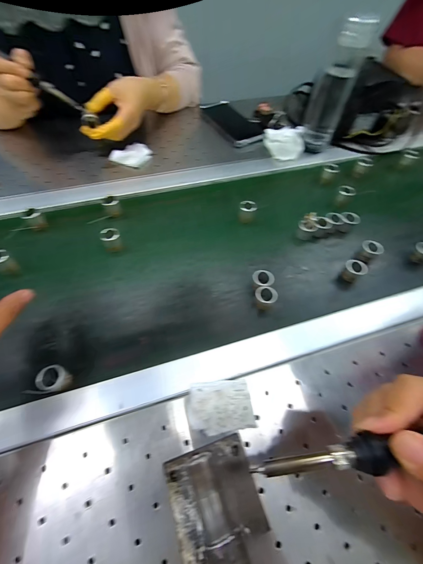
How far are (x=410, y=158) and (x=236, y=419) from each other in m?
0.57

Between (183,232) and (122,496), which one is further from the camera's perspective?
(183,232)

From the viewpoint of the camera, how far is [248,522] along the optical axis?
22.2 centimetres

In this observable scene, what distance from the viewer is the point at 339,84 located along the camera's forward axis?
1.434 ft

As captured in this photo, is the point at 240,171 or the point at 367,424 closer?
the point at 367,424

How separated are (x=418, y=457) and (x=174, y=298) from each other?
0.28 meters

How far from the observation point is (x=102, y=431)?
25.8 cm

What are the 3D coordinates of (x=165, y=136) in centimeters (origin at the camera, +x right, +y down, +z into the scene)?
(-9.8, -30.9, 53.1)

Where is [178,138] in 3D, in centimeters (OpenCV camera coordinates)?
(-6.8, -30.3, 52.7)

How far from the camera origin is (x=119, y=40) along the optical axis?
49.4 cm

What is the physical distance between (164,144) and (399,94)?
514mm

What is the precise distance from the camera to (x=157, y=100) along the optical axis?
0.49 metres

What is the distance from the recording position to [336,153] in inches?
19.93

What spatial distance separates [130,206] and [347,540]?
1.587 feet

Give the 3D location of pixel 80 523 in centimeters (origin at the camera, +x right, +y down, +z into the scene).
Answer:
(-11.7, 21.5, 22.3)

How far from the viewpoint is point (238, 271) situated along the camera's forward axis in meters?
0.37

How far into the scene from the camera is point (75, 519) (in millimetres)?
224

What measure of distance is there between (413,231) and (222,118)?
450 millimetres

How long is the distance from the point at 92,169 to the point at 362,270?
490 millimetres

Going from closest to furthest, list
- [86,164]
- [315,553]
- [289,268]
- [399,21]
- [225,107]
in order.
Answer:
[315,553], [289,268], [86,164], [225,107], [399,21]

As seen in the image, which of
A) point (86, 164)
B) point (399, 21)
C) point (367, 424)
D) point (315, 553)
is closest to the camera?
point (367, 424)

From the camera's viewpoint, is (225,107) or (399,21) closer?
(225,107)

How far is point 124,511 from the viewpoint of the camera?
0.750 feet
